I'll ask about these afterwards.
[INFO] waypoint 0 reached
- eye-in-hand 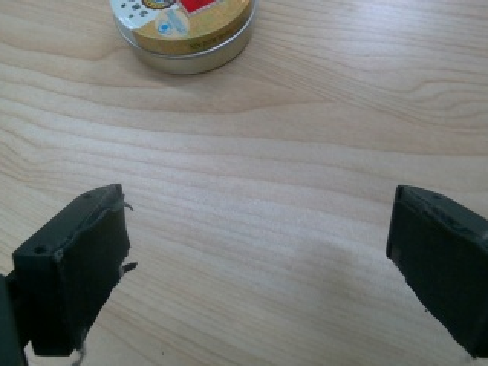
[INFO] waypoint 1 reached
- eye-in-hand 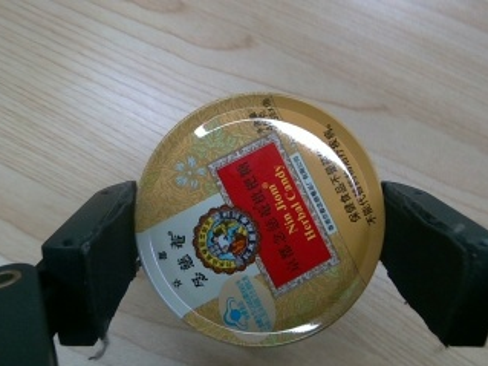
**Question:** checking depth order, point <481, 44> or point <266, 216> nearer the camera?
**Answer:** point <266, 216>

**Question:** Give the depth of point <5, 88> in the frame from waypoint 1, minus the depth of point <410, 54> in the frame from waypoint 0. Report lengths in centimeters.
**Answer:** -3.6

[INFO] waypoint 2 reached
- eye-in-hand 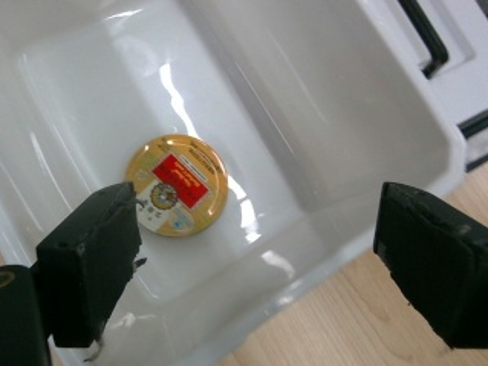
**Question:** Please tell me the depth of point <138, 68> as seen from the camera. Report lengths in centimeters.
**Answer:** 25.5

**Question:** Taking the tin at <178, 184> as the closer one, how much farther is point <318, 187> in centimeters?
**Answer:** 3.6

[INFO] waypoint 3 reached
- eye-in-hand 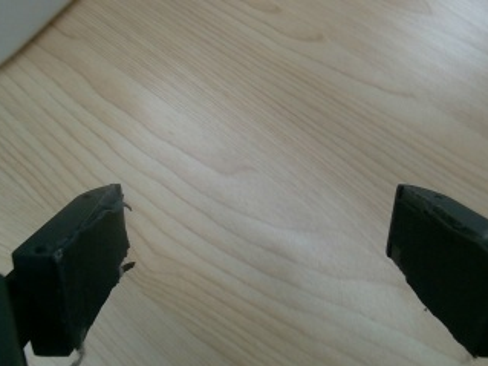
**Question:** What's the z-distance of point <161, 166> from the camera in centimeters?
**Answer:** 17.7

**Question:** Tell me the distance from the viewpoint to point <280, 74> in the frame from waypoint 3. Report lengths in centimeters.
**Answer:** 19.8

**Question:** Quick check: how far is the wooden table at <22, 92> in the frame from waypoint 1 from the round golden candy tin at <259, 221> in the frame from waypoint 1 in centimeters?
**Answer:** 11.2

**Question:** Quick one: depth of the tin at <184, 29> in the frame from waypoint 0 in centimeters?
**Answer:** 14.3

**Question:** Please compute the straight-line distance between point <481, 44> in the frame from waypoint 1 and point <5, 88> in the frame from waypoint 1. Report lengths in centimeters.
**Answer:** 20.4

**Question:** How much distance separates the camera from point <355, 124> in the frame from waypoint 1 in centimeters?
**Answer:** 14.1

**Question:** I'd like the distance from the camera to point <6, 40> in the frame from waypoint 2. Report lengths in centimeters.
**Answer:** 22.4

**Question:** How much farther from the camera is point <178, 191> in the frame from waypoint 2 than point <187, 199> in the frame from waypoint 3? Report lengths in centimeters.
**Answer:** 4.6

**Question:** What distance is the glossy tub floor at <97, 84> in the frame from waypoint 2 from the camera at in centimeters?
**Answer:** 24.7

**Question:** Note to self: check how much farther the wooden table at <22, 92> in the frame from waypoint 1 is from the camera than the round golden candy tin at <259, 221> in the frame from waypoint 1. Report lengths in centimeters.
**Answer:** 4.5

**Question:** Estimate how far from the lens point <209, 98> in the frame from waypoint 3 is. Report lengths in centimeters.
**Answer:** 19.0

